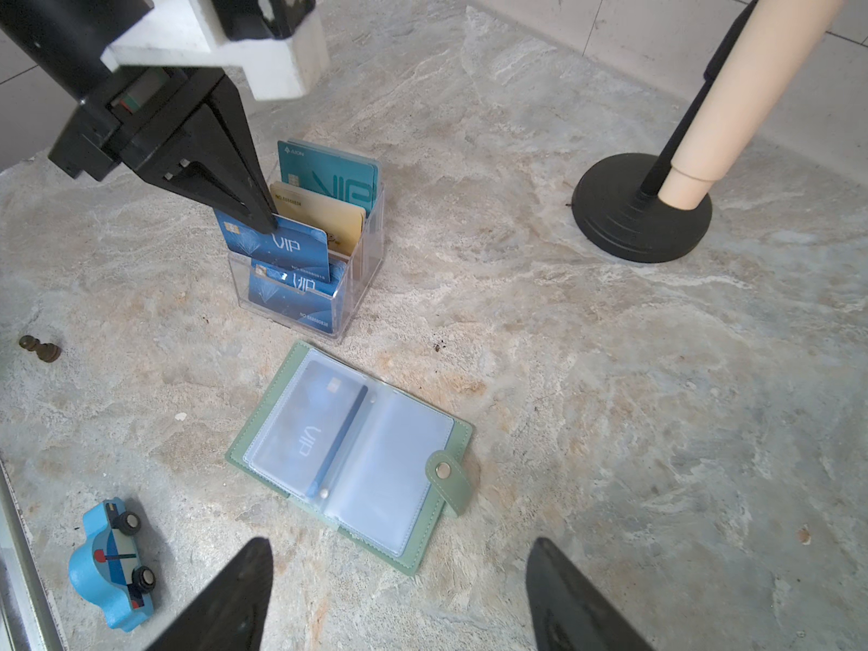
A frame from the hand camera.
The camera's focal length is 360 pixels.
In the camera's view, shifting the gripper which way, right or left, would widen the sideways gap to the blue card at x=284, y=248? Format: JSON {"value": "right"}
Facing the lens head-on, would the blue card at x=284, y=248 be off to your left or right? Format: JSON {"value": "right"}
